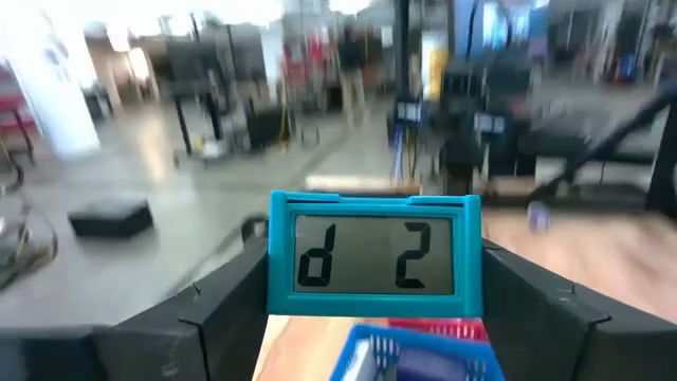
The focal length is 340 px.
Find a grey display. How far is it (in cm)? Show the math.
Pixel: (361, 254)
Opposite edges: (295, 253), (452, 256)
Span in the image = √((452 − 295)² + (256 − 253)²) = 157 px
True span ≈ 4.4 cm
Distance = focal length × true span ÷ span in the image = 340 × 4.4 ÷ 157 = 9.5 cm
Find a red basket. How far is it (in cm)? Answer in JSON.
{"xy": [461, 328], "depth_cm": 36.7}
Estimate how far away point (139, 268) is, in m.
2.16
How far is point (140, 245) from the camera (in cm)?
246.5
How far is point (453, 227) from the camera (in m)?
0.10
